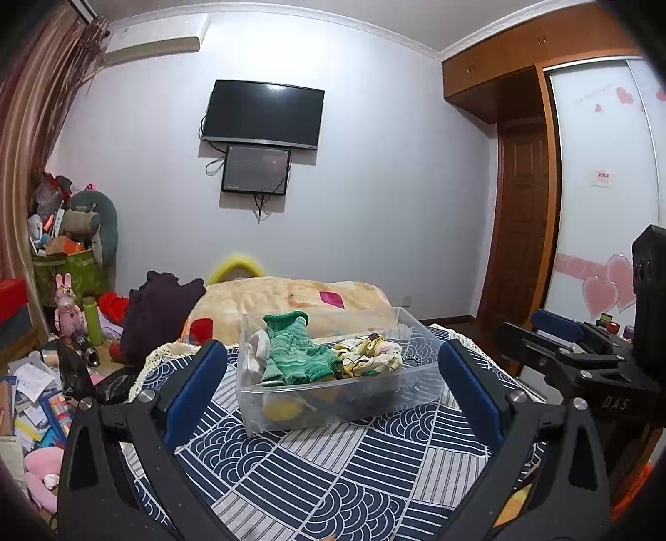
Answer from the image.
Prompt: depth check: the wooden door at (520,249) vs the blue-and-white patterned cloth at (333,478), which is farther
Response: the wooden door

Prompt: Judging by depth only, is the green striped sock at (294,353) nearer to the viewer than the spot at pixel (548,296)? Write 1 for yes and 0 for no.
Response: 1

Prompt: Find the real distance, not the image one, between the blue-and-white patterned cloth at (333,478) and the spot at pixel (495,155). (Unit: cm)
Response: approx. 270.2 centimetres

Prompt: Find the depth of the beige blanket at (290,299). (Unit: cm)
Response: approx. 82.8 centimetres

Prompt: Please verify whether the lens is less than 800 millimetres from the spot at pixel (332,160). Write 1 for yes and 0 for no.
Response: 0

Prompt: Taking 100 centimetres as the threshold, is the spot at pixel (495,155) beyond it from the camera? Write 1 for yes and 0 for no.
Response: 1

